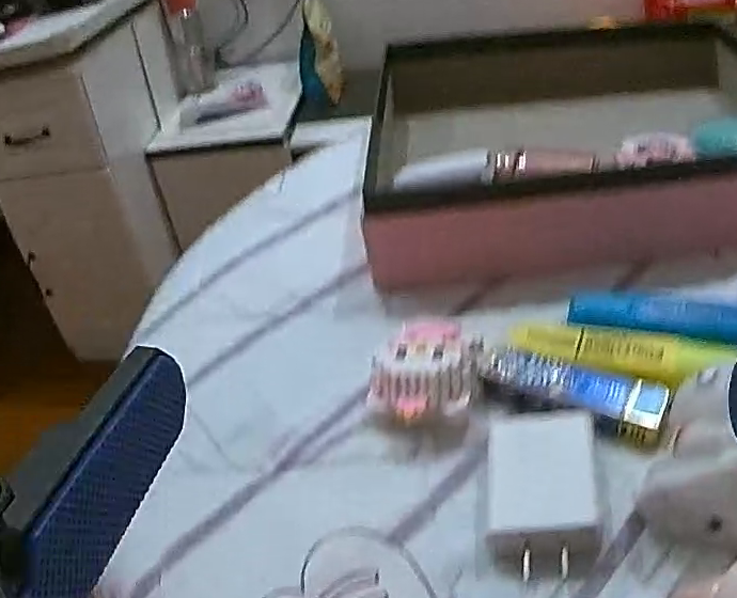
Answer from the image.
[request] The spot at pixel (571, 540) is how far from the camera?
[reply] 20.6 centimetres
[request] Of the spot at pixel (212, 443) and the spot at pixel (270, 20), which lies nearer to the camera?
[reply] the spot at pixel (212, 443)
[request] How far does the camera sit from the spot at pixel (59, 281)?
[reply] 128.8 centimetres
